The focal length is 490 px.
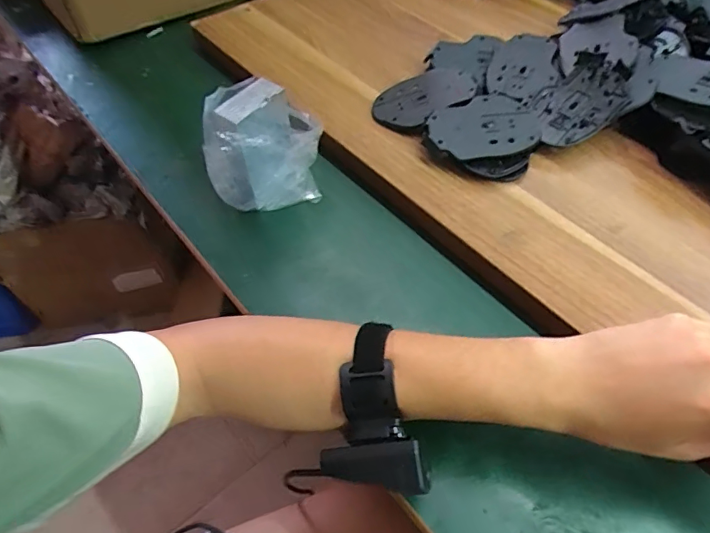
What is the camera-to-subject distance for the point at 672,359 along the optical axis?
0.265 m

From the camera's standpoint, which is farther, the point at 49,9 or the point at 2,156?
the point at 2,156

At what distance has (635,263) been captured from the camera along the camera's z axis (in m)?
0.422

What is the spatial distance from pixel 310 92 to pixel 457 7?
0.300m

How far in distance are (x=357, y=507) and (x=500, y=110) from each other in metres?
0.424

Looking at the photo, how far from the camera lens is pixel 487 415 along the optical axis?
306mm

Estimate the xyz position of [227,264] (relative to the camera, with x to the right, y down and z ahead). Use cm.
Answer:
(-11.5, -0.1, 44.5)

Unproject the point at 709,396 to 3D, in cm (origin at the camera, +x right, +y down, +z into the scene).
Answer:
(17.9, 6.6, 24.9)

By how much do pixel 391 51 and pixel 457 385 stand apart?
511mm

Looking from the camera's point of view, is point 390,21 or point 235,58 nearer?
point 235,58

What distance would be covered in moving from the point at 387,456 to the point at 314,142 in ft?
0.935

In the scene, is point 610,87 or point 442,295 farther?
point 610,87

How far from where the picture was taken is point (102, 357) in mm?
298

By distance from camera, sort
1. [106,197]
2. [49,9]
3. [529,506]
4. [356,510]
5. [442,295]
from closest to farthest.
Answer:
[529,506] < [442,295] < [356,510] < [49,9] < [106,197]

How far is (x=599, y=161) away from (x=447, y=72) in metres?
0.185

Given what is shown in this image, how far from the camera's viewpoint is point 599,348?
29.1 centimetres

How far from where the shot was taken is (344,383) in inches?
12.57

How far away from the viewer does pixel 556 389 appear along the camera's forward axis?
0.942 feet

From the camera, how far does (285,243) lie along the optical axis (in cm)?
46.3

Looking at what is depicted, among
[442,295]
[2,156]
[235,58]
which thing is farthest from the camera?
[2,156]

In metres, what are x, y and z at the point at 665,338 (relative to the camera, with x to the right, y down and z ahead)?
(0.173, 0.040, 0.276)

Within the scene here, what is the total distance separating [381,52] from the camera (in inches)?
25.85

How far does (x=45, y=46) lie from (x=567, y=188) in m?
0.669
